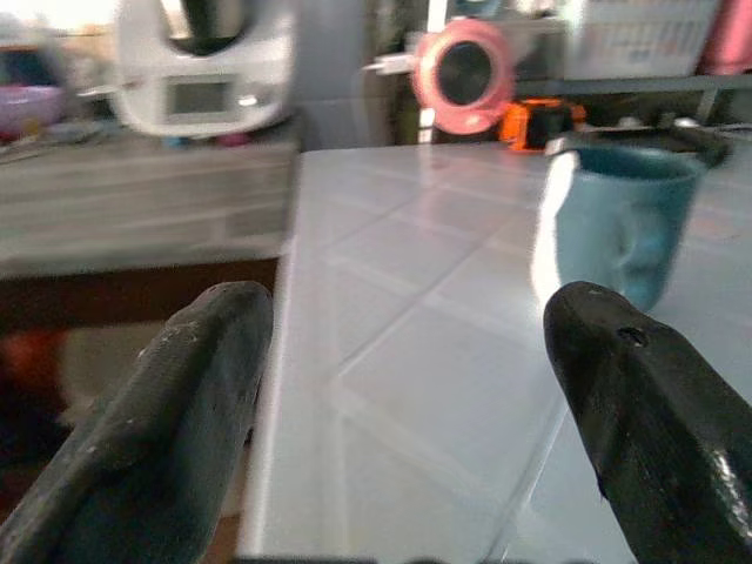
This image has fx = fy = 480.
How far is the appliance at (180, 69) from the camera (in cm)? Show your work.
Physical span ≈ 28.5 cm
Edges: (113, 69), (295, 69)
Apparent span = 295 − 113 = 182 px
Distance = focal length × physical span / apparent span = 480 × 28.5 / 182 = 75.2 cm
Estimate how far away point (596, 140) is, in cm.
56.8
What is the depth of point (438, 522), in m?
0.175
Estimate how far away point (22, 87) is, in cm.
87.4
